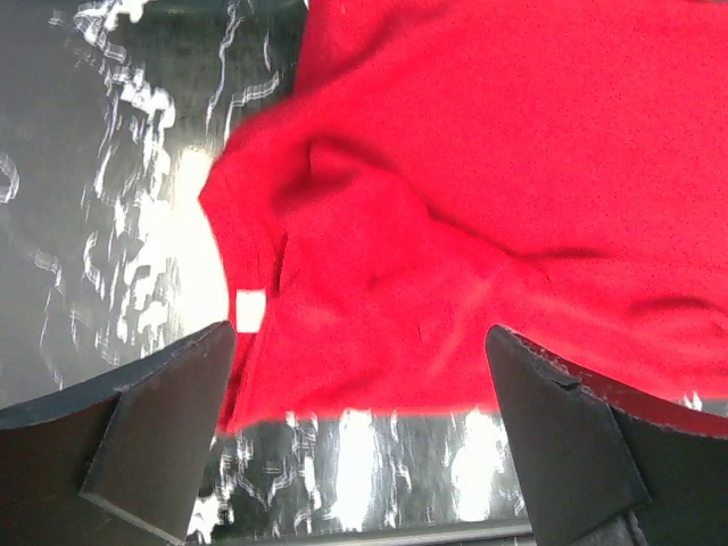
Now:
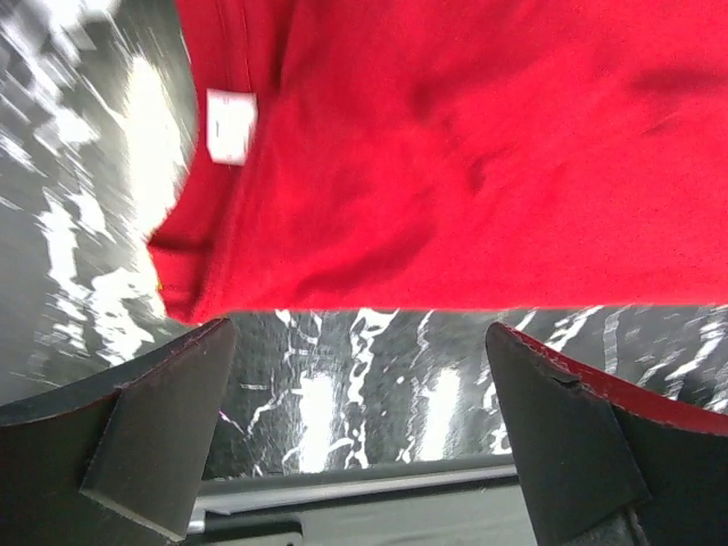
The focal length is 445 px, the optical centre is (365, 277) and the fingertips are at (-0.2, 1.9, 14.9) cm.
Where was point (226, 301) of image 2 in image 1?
[250, 414]
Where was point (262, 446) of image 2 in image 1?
[278, 513]
